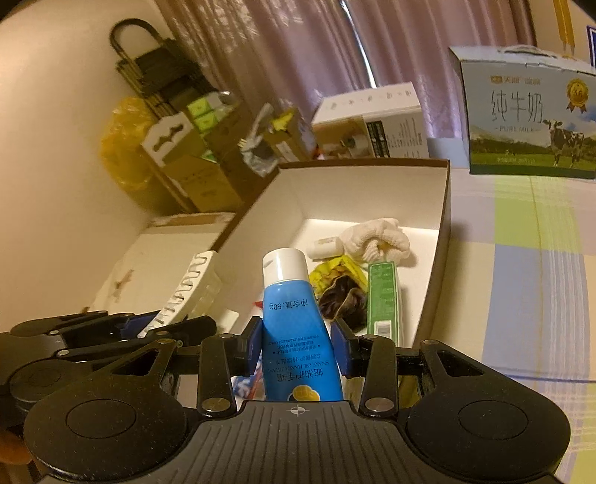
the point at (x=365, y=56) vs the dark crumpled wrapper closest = The dark crumpled wrapper.
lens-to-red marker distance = Red marker not visible.
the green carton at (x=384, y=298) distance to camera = 25.2 centimeters.
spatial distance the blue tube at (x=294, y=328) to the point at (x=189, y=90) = 166.6 centimeters.
